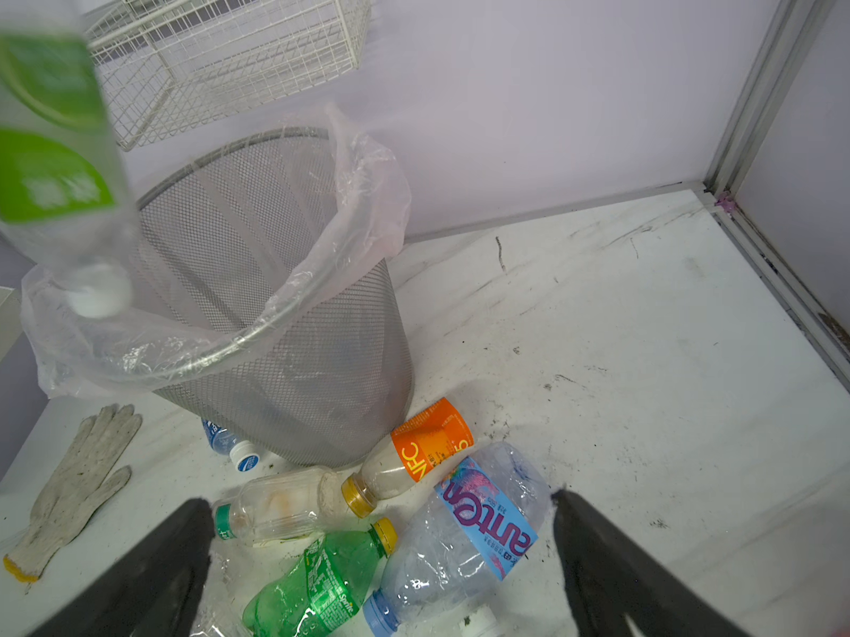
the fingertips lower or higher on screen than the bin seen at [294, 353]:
lower
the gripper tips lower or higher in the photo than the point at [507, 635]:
higher
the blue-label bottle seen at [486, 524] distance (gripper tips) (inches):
10.8
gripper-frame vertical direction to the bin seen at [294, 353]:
down
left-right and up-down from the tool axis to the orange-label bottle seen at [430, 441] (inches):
right: 2.3, then down: 7.5
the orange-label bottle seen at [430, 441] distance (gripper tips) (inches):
11.3
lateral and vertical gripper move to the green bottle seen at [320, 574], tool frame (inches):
left: 2.0, then down: 10.6
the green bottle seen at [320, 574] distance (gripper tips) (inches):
11.9
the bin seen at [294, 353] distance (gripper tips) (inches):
6.5
